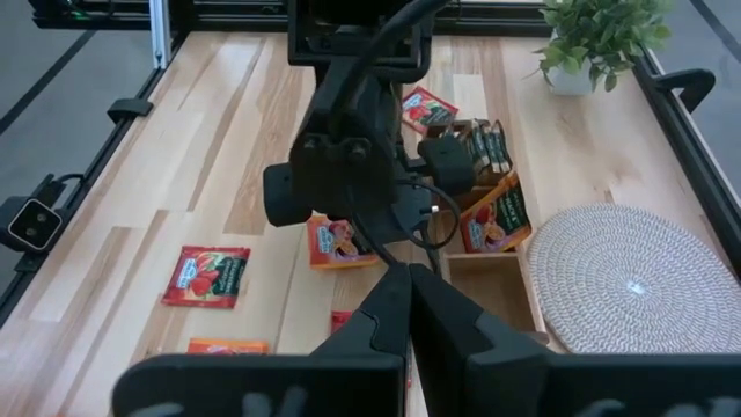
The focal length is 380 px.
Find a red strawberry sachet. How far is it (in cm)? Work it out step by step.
Position in the image: (204, 282)
Endpoints: (173, 274), (240, 278)
Apparent size = √((240 - 173)² + (278 - 274)²) = 67 px
Actual size ≈ 7.1 cm
Distance = focal length · actual size / apparent size = 380 · 7.1 / 67 = 40.3 cm
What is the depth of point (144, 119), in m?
0.526
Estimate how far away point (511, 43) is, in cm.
60.9
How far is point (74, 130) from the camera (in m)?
1.790
